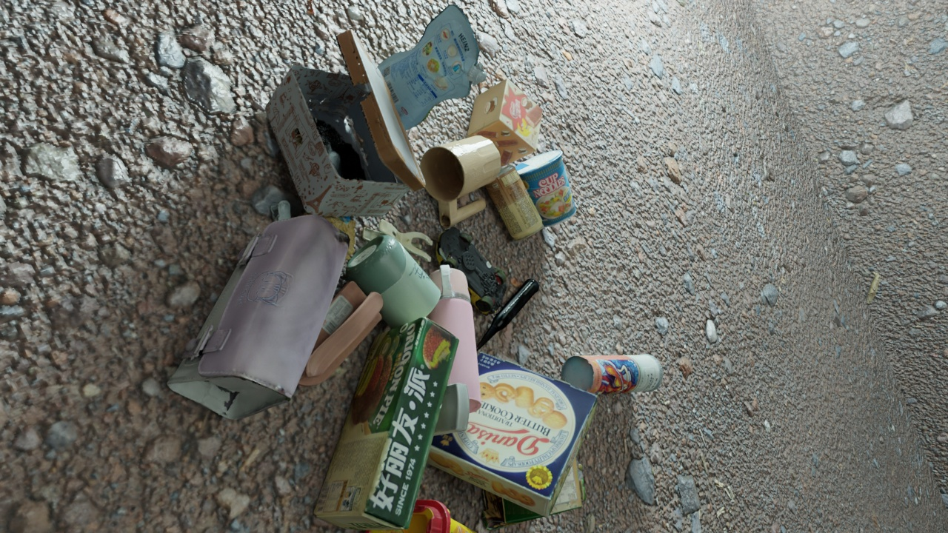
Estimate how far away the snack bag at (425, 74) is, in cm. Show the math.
Edges: (389, 90), (475, 38)
True span parallel to the image plane ≈ 14.0 cm
Span in the image = √((475 - 389)² + (90 - 38)²) = 100 px
Focal length ≈ 680 px
Depth = focal length · true span / span in the image = 680 · 14.0 / 100 = 95.2 cm
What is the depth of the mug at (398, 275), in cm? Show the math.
Edges: (364, 245), (426, 316)
True span parallel to the image plane ≈ 12.5 cm
Span in the image = √((426 - 364)² + (316 - 245)²) = 94 px
Depth = focal length · true span / span in the image = 680 · 12.5 / 94 = 90.4 cm
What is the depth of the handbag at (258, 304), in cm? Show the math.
Edges: (326, 220), (215, 413)
True span parallel to the image plane ≈ 23.2 cm
Span in the image = √((326 - 215)² + (413 - 220)²) = 223 px
Depth = focal length · true span / span in the image = 680 · 23.2 / 223 = 70.7 cm
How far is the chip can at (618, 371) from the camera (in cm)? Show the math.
Edges: (561, 375), (662, 373)
True span parallel to the image plane ≈ 17.8 cm
Span in the image = √((662 - 561)² + (375 - 373)²) = 101 px
Depth = focal length · true span / span in the image = 680 · 17.8 / 101 = 119.8 cm
